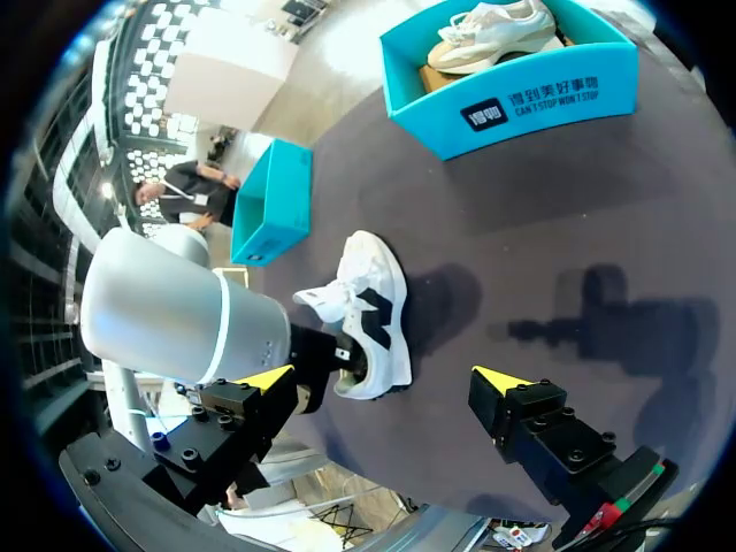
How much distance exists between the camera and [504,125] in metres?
0.260

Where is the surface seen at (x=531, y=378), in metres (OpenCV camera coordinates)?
(0.198, 0.129, 0.262)

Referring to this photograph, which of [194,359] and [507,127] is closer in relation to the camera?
[194,359]

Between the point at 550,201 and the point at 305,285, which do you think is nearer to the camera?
the point at 550,201

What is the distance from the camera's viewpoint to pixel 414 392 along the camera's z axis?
0.386 m

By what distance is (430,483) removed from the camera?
0.342 meters

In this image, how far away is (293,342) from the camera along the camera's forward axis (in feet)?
0.758

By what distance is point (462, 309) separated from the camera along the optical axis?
34.0 cm

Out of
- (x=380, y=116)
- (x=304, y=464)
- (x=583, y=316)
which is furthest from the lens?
(x=304, y=464)

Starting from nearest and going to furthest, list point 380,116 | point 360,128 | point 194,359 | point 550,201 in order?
point 194,359 → point 550,201 → point 380,116 → point 360,128

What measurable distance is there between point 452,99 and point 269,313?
311mm

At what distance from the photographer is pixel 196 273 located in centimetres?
13.9

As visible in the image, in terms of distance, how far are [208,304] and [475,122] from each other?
36.4 centimetres

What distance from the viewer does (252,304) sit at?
0.180m

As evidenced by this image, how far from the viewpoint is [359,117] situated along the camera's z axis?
52.7cm

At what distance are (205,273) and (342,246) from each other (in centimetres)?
39.1

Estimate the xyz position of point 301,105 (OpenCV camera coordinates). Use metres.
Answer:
(-1.237, -2.674, 2.770)

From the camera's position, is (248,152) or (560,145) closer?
(560,145)

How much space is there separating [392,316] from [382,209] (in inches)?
8.17

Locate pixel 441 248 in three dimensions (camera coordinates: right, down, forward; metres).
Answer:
(0.089, -0.053, 0.369)

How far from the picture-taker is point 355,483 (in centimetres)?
157.8

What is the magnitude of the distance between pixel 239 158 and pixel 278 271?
20.539 ft

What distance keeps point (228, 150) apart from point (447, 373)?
7957 mm
